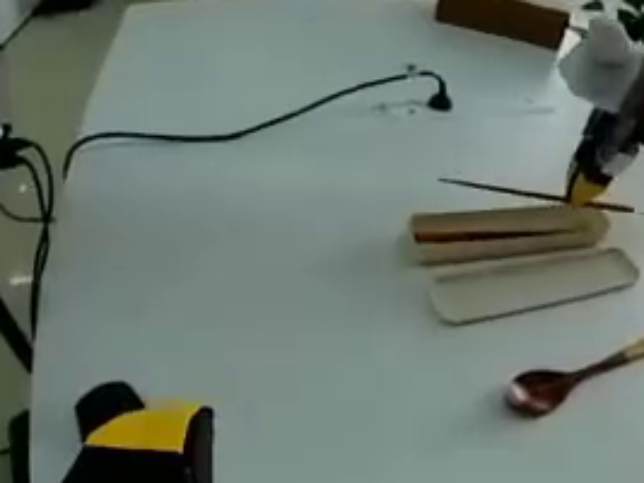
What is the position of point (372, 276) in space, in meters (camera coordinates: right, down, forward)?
(0.048, 0.033, 0.487)

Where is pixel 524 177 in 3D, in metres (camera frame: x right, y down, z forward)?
(0.257, -0.080, 0.611)

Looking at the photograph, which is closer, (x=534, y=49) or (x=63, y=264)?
(x=63, y=264)

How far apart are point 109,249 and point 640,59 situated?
53.8 cm

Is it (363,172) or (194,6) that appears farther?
(194,6)

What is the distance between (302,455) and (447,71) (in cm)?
70.2

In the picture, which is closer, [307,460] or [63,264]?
[307,460]

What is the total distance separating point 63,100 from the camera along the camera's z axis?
2.419m

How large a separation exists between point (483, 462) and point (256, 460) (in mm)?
166

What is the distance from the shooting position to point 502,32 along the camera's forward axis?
1.005 meters

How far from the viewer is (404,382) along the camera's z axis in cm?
40.1

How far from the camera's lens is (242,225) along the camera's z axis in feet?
1.767

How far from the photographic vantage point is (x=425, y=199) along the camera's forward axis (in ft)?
1.888

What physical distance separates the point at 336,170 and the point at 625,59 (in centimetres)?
35.8

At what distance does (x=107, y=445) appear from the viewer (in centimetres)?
9.8

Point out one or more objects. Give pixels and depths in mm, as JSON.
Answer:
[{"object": "case", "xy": [498, 233], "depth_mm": 515}, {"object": "spoon", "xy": [577, 377], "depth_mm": 385}]

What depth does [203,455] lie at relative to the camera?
0.352ft

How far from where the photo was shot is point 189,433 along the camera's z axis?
10.5 centimetres
